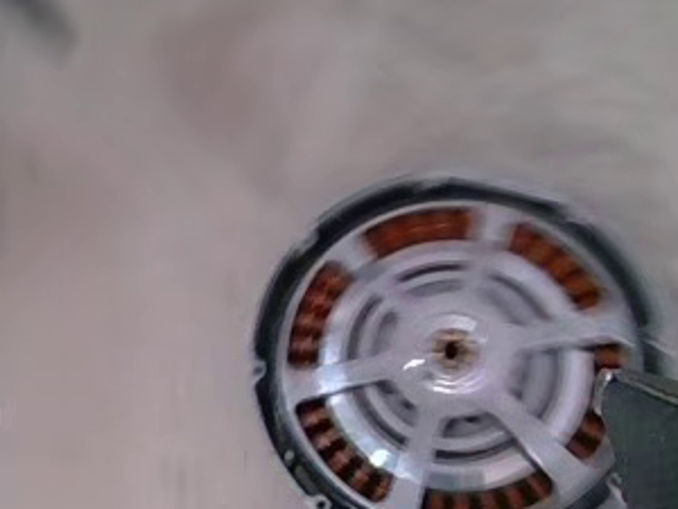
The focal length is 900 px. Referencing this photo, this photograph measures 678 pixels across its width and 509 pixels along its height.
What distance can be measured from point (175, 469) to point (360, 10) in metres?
0.14

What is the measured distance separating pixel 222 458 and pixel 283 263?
0.169ft

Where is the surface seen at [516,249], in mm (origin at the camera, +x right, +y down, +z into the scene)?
(41, -1, 222)

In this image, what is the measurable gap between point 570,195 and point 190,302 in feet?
0.33

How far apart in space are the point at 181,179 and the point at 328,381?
0.241ft

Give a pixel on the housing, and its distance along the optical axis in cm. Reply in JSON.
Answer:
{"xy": [448, 374], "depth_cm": 21.3}

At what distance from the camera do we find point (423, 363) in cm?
21.5

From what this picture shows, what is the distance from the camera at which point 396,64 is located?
0.837 feet

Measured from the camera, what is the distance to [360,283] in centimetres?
22.3

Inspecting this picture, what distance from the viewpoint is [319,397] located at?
0.709ft

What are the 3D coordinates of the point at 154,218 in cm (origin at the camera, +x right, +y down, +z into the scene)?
(-5.1, -1.0, 24.6)

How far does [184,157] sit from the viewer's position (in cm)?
25.2

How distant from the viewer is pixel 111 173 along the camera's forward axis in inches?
9.96

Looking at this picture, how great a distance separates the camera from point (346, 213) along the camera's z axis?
9.29 inches

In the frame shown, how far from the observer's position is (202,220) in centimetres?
24.4
